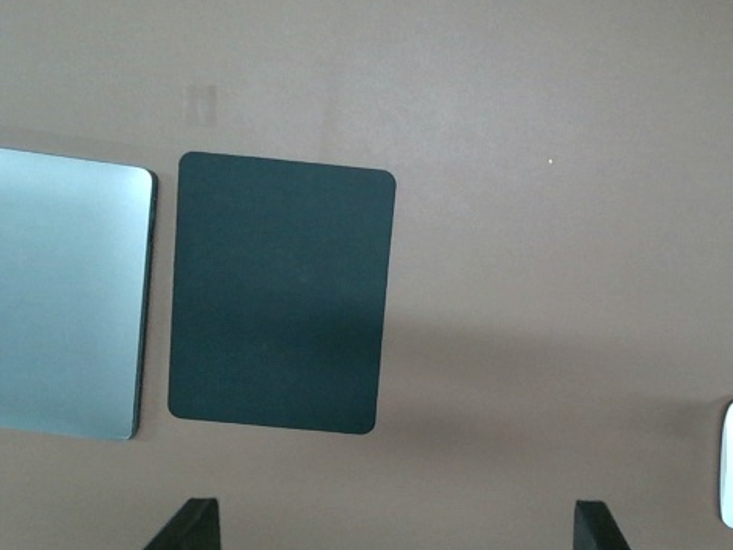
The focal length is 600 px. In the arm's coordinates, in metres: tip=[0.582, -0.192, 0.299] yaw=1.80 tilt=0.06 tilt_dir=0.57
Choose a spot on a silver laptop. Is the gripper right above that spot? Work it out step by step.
Silver laptop: at (44, 237)
Going straight down, the gripper lands at: (414, 310)
Error right in the image: about -0.272 m
Error up in the image: about 0.063 m
Image right, in the arm's axes = (cos(yaw), sin(yaw)) = (cos(1.80), sin(1.80)) = (-0.227, 0.974)
Image up, in the arm's axes = (-sin(yaw), cos(yaw)) = (-0.974, -0.227)
Move = error right * image right + error up * image up = -0.272 * (-0.227, 0.974) + 0.063 * (-0.974, -0.227) = (0.000, -0.279) m
Target = tip + move = (0.582, -0.192) + (0.000, -0.279) = (0.582, -0.471) m
Length of the move = sqrt(0.000^2 + (-0.279)^2) = 0.279 m
Lined up (within 0.02 m)? 0.279 >= 0.02, so no
